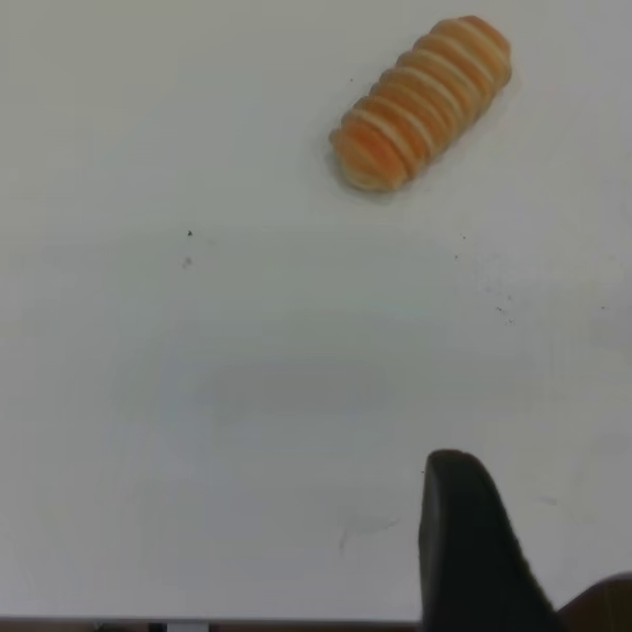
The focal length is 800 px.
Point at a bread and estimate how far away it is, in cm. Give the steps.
Pixel: (444, 82)
Edges: (388, 71), (454, 137)
Size in pixels = √((454 - 388)² + (137 - 71)²) = 93 px
True size ≈ 6.0 cm
Depth = focal length × true size / size in pixels = 800 × 6.0 / 93 = 51.6 cm
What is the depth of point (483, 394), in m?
0.454
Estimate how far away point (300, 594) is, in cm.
41.1
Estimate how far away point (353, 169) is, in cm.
49.9
